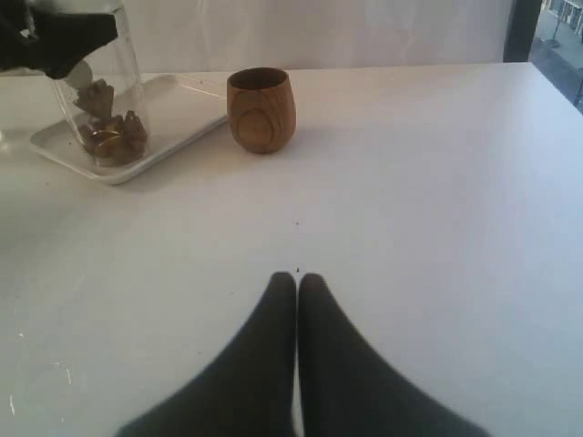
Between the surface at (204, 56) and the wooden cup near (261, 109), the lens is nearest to the wooden cup near (261, 109).
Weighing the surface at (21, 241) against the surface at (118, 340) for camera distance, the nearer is the surface at (118, 340).
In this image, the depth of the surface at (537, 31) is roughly 65.3cm.
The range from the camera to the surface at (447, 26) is 63.5cm.
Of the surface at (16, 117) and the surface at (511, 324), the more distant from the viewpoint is the surface at (16, 117).
